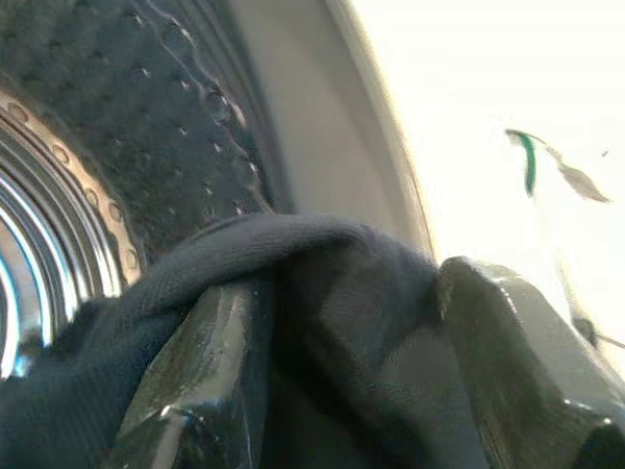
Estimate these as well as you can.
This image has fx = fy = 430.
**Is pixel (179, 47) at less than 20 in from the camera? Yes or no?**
Yes

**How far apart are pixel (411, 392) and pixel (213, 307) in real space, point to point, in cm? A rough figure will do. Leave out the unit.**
5

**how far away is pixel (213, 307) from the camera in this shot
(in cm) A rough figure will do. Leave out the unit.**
7

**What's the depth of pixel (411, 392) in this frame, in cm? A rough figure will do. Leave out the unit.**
10

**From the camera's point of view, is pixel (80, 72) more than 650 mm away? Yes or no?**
No

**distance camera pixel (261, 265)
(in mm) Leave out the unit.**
84

